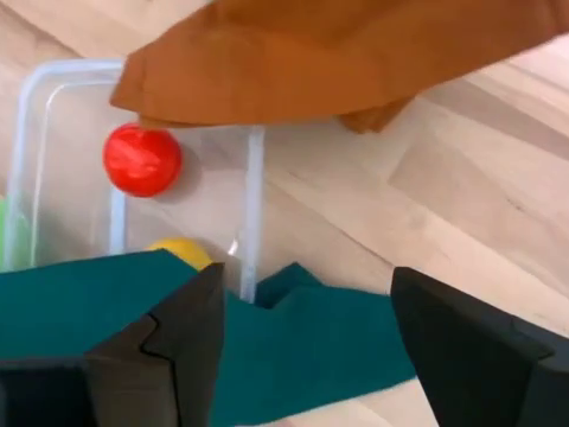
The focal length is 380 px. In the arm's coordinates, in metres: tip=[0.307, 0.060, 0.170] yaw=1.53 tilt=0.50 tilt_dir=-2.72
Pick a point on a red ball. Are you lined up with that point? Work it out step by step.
Red ball: pixel (141, 159)
Spot straight below the gripper: (343, 263)
Gap right in the image ≈ -0.137 m
Gap up in the image ≈ 0.072 m
Image right, in the arm's axes = (cos(yaw), sin(yaw)) = (cos(1.53), sin(1.53)) = (0.041, 0.999)
Image up, in the arm's axes = (-sin(yaw), cos(yaw)) = (-0.999, 0.041)
Move = gap right × image right + gap up × image up = -0.137 × (0.041, 0.999) + 0.072 × (-0.999, 0.041) = (-0.078, -0.134) m
Goal = tip + move = (0.307, 0.060) + (-0.078, -0.134) = (0.229, -0.074) m
Distance to move = √((-0.078)² + (-0.134)²) = 0.155 m
Lined up (within 0.02 m)? 0.155 ≥ 0.02, so no
